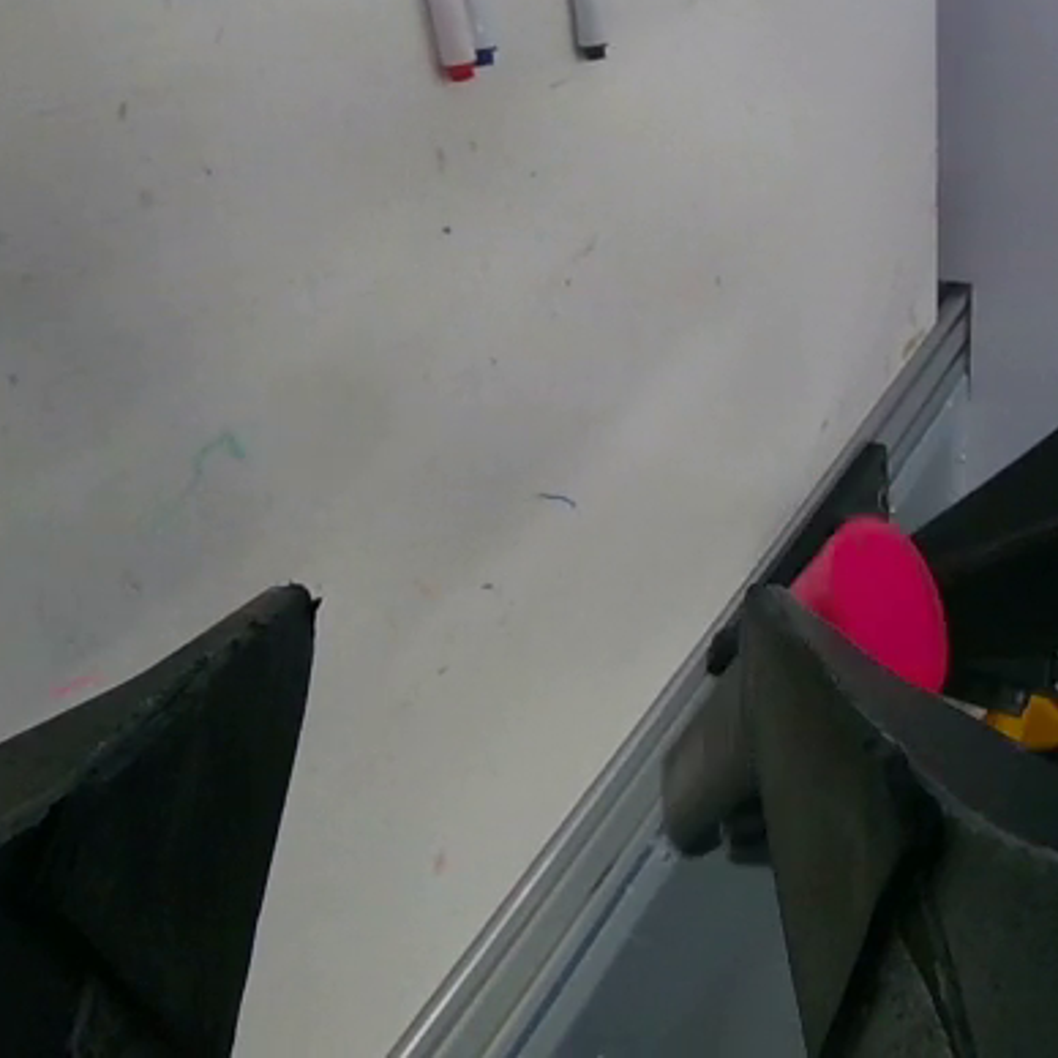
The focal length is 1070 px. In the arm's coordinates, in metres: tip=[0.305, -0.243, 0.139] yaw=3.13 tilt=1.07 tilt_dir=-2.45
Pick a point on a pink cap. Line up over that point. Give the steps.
Pink cap: pixel (865, 582)
Where the gripper would land: (35, 441)
Gap right in the picture: about 0.019 m
Gap up in the picture: about 0.004 m
Picture right, in the arm's axes = (cos(yaw), sin(yaw)) = (cos(3.13), sin(3.13)) = (-1.000, 0.012)
Picture up, in the arm's axes = (-sin(yaw), cos(yaw)) = (-0.012, -1.000)
Move = gap right * picture right + gap up * picture up = 0.019 * (-1.000, 0.012) + 0.004 * (-0.012, -1.000) = (-0.019, -0.004) m
New position = tip + move = (0.305, -0.243) + (-0.019, -0.004) = (0.286, -0.247) m
Distance to move = sqrt((-0.019)^2 + (-0.004)^2) = 0.019 m
Lined up before the move (within 0.02 m)? 0.019 < 0.02, so yes
